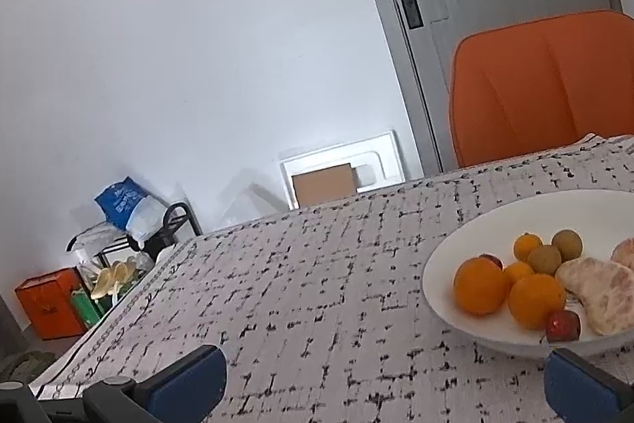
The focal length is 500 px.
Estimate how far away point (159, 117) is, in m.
1.922
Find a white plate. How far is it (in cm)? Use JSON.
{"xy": [603, 216], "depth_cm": 39.1}
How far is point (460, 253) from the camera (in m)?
0.400
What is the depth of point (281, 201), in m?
2.031
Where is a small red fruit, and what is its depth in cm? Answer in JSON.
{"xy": [562, 325], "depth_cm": 28.5}
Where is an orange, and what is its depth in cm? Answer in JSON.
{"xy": [481, 286], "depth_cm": 33.7}
